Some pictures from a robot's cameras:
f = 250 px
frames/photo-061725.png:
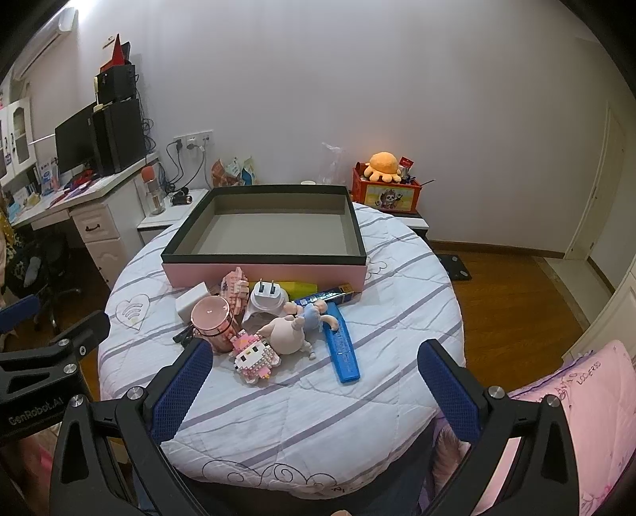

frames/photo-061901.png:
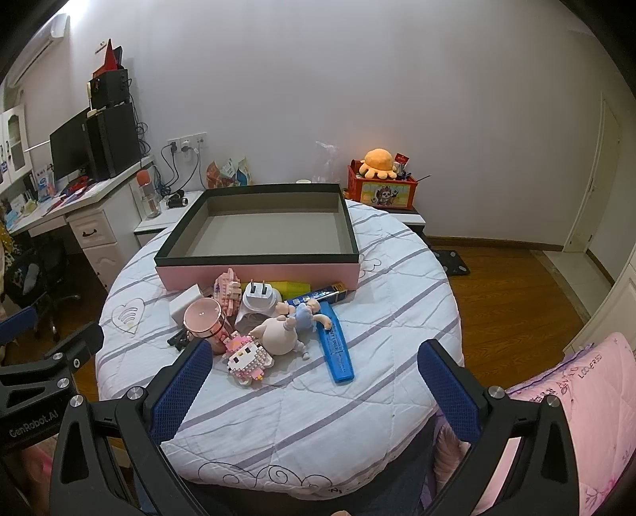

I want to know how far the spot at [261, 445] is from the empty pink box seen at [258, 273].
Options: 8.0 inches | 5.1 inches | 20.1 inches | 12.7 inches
8.0 inches
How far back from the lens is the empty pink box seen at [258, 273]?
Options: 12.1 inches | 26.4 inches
12.1 inches
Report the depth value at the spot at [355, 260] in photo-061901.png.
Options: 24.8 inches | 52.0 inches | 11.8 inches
11.8 inches
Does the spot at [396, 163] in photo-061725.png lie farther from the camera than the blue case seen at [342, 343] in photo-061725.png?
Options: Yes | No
Yes
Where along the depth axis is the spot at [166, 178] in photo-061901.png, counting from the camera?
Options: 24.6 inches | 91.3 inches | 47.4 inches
47.4 inches
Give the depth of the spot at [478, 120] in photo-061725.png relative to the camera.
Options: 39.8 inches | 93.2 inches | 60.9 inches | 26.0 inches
39.8 inches
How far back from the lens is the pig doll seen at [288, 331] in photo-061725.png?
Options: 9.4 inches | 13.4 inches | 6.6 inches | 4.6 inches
9.4 inches
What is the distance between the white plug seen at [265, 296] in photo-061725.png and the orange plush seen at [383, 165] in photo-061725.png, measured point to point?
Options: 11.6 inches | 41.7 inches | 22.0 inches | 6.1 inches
41.7 inches
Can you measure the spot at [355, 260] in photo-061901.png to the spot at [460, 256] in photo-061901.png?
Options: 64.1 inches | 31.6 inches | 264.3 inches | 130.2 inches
64.1 inches
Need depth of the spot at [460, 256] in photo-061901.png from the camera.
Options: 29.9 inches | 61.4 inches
61.4 inches
